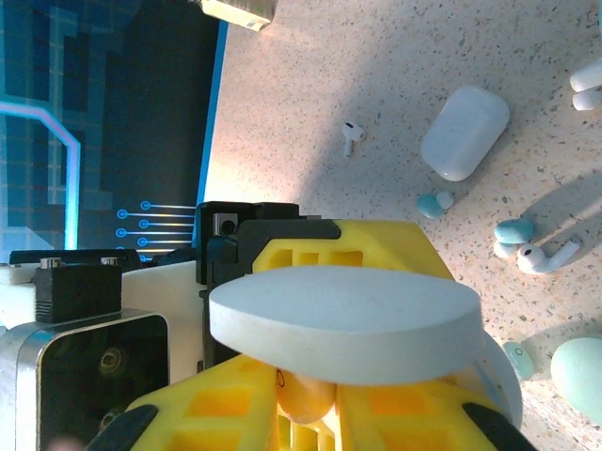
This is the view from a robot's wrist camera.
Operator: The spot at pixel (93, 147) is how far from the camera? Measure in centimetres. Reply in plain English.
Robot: 61.2 cm.
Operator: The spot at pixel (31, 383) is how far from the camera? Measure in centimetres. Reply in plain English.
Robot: 9.0 cm.
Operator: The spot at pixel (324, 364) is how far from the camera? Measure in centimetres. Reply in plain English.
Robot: 5.6 cm.
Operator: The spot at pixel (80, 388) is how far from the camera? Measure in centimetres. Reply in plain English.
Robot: 9.8 cm.
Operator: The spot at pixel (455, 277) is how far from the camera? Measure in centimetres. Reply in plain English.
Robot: 26.1 cm.
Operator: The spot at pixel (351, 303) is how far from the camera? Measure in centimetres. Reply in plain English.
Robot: 6.4 cm.
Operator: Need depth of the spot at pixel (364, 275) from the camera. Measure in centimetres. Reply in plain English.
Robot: It's about 7.9 cm away.
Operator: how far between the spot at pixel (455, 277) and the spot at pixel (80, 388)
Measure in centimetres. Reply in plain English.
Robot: Estimated: 23.5 cm.
